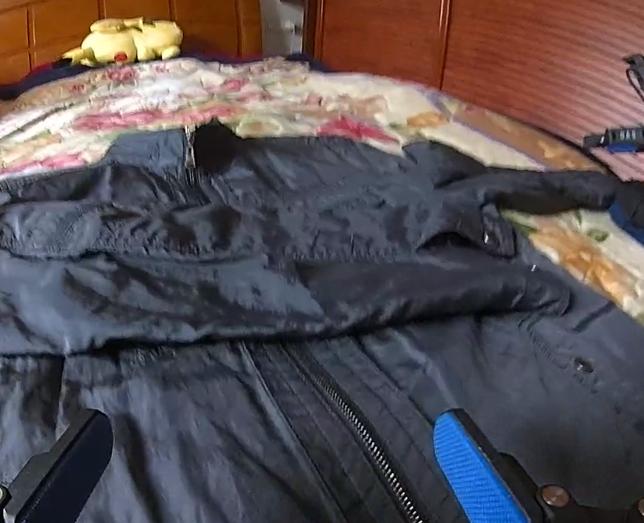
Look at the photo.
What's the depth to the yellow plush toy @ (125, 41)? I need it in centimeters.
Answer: 113.2 cm
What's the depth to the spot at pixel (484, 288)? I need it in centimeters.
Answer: 24.1 cm
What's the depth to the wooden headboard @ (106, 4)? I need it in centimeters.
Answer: 117.1 cm
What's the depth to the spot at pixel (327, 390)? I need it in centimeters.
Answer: 17.8 cm
